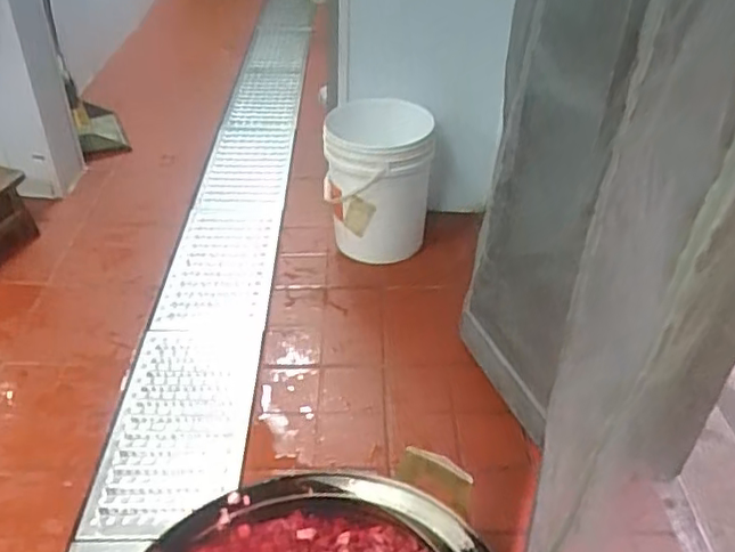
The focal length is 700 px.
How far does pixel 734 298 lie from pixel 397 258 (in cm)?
141.0

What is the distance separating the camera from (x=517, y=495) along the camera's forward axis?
1337mm

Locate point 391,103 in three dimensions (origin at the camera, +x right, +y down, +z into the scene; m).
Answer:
(0.064, -0.465, 1.872)

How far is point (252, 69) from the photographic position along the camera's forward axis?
2.824 metres

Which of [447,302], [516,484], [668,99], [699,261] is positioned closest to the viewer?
[699,261]

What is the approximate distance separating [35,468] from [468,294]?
99.2 cm

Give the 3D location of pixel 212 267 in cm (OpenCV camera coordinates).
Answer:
(-42.5, -2.3, 190.7)

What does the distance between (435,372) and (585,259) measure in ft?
1.991

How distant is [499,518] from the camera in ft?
4.367

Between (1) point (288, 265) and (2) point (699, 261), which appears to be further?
(1) point (288, 265)

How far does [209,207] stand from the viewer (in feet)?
6.943

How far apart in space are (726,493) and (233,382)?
110.0 cm

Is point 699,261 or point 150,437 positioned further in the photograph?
point 150,437

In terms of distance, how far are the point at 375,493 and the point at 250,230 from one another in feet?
3.481

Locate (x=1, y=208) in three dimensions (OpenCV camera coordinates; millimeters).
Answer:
(-1057, -196, 2010)

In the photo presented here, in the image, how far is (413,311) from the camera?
5.740 feet

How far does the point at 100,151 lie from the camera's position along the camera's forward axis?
240.2cm

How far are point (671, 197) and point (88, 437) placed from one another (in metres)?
1.223

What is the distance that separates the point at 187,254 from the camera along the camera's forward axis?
191.4 cm

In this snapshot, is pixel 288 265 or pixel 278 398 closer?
pixel 278 398

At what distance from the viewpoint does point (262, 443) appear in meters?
1.463

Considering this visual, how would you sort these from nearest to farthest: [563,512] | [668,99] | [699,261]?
[699,261] → [668,99] → [563,512]

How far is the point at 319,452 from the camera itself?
1441mm
